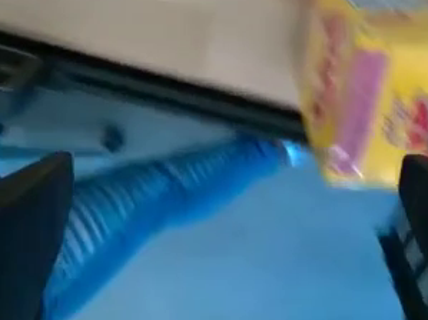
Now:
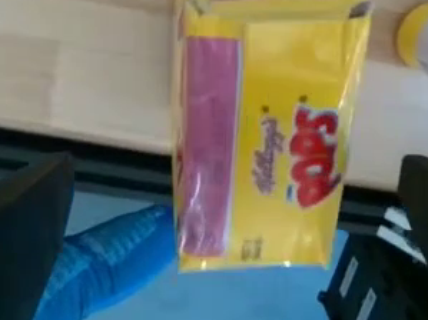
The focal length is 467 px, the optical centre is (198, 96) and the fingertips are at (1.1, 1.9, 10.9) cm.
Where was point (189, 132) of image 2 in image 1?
[342, 103]
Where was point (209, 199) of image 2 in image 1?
[351, 142]
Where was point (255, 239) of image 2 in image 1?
[375, 168]
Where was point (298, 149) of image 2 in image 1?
[412, 118]
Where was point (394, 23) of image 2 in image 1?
out of view
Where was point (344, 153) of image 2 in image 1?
out of view
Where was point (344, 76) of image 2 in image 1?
out of view
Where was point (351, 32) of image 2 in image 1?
out of view
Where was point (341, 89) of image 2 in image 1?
out of view
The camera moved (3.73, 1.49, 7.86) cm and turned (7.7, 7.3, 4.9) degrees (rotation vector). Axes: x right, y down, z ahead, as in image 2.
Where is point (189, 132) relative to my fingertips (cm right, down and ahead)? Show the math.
Match in image 1: (342, 103)
Lens distortion: small
Corrected for the turn = (342, 103) rotated by (-7.7, -7.3, -4.9) degrees = (283, 155)
Disparity in x = 283 - 189 = 94 px
Pixels from centre = 283 - 198 = 85 px
Depth = (focal length * move right - pixels from centre * move ahead) / disparity = (467 * 3.73 - 85 * 7.86) / 94 = (1741.91 - 668.1) / 94 = 1073.81 / 94 = 11.4 cm
Right of the camera = (x - centre x) * depth / focal length = (189 - 198) * 11.4 / 467 = -0.2 cm
Down from the camera = (y - centre y) * depth / focal length = (132 - 96) * 11.4 / 467 = 0.9 cm
Offset = (right, down, depth) - fingertips = (-0.2, 0.9, 11.4) - (1.1, 1.9, 10.9) = (-1.3, -1.0, 0.5) cm
Would the fingertips close on that exact spot? maybe
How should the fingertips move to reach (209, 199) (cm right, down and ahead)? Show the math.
Match in image 1: (351, 142)
Lens distortion: small
Corrected for the turn = (351, 142) rotated by (-7.7, -7.3, -4.9) degrees = (296, 193)
Disparity in x = 296 - 209 = 87 px
Pixels from centre = 296 - 198 = 98 px
Depth = (focal length * move right - pixels from centre * move ahead) / disparity = (467 * 3.73 - 98 * 7.86) / 87 = (1741.91 - 770.28) / 87 = 971.63 / 87 = 11.2 cm
Right of the camera = (x - centre x) * depth / focal length = (209 - 198) * 11.2 / 467 = 0.3 cm
Down from the camera = (y - centre y) * depth / focal length = (199 - 96) * 11.2 / 467 = 2.5 cm
Offset = (right, down, depth) - fingertips = (0.3, 2.5, 11.2) - (1.1, 1.9, 10.9) = (-0.8, 0.6, 0.3) cm
Would the fingertips close on that exact spot? yes
